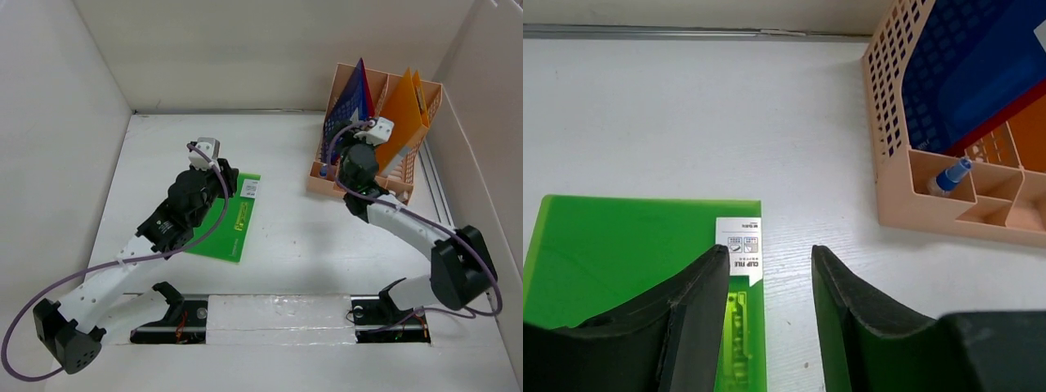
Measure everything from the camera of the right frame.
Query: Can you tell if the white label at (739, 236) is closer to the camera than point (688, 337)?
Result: No
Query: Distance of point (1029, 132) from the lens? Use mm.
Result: 514 mm
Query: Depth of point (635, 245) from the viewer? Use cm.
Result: 40.2 cm
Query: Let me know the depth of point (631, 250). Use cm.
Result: 39.8 cm
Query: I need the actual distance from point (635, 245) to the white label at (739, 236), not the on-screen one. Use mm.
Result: 116 mm
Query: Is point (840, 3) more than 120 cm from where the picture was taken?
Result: No
